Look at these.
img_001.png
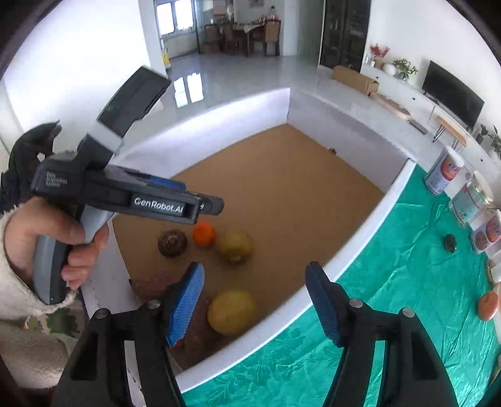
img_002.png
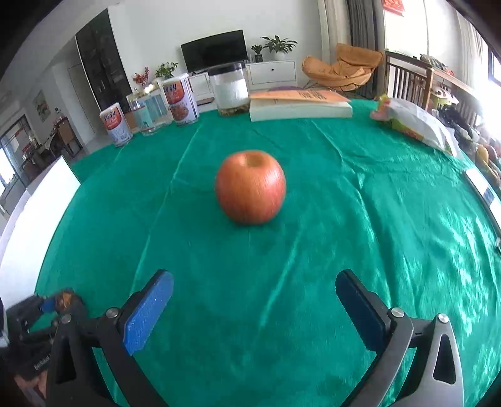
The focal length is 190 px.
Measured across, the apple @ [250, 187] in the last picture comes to 6.0 centimetres.
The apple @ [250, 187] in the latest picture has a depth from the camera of 14.7 centimetres.
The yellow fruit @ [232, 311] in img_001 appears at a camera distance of 17.3 centimetres.
